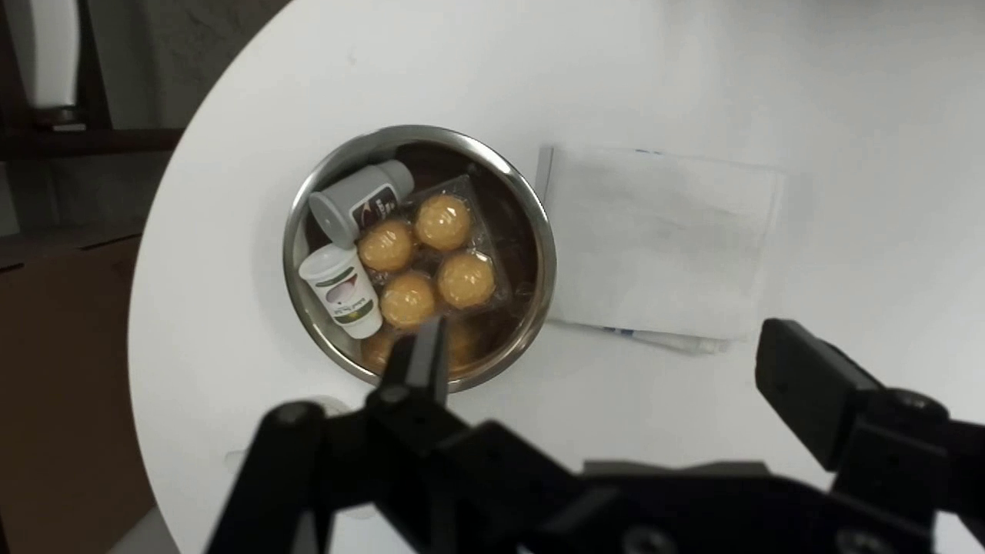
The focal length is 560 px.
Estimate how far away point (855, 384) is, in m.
0.127
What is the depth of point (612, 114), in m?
0.438
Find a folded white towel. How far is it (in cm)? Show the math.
Pixel: (662, 238)
Endpoints: (643, 339), (667, 155)
Span in pixels = sqrt((667 - 643)^2 + (339 - 155)^2) = 186 px
Actual span: about 14.9 cm
Distance from the camera = focal length * actual span / span in pixels = 560 * 14.9 / 186 = 44.9 cm
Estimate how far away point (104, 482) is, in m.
1.063
